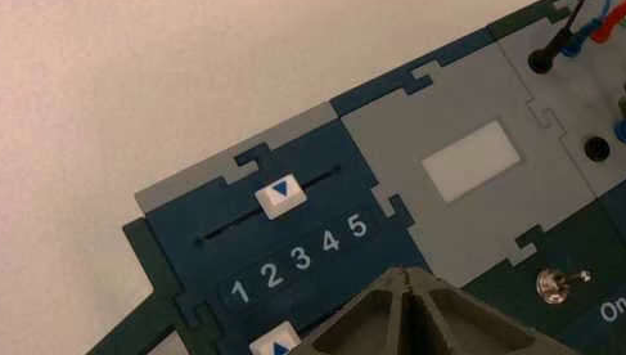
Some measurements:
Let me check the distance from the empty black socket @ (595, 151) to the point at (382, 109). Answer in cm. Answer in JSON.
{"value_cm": 11.6}
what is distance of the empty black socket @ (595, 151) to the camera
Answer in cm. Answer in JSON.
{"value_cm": 28.0}
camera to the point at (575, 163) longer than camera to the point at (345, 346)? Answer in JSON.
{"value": true}
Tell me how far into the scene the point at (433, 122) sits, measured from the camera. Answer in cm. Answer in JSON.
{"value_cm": 27.5}
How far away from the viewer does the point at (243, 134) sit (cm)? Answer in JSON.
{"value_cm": 35.3}
